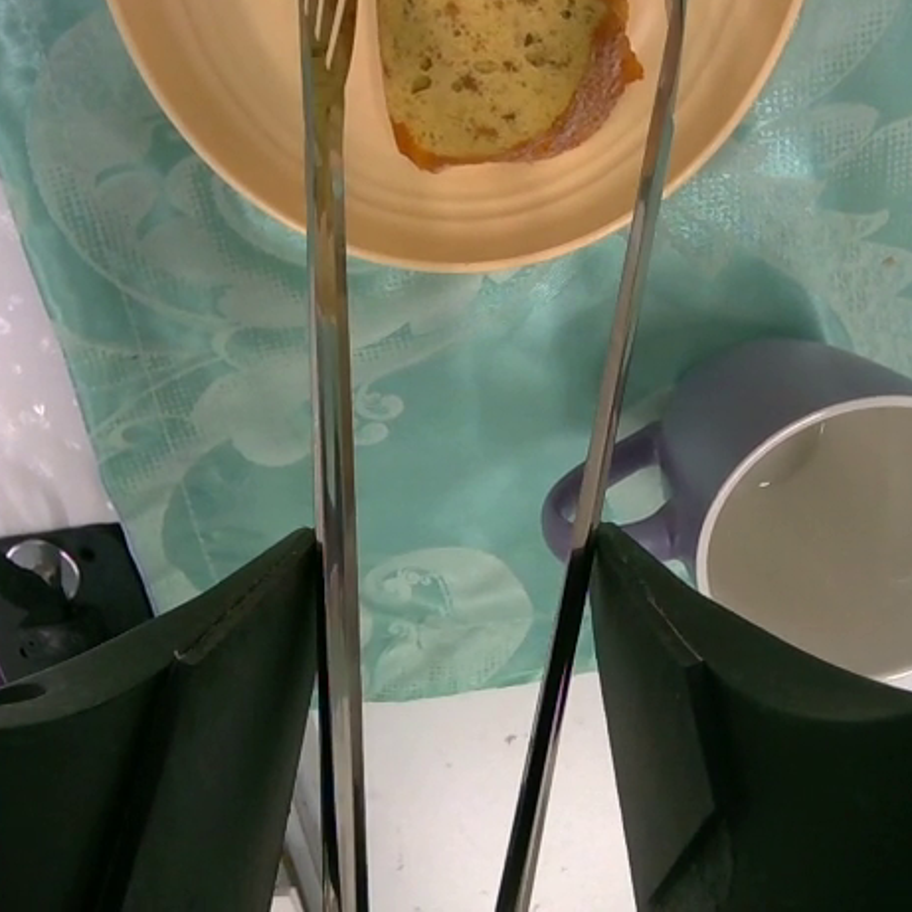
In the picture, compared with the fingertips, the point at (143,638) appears lower.
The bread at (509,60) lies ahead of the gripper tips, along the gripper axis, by 15 centimetres.
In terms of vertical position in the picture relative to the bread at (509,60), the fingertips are further down.
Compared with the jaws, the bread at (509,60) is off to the right.
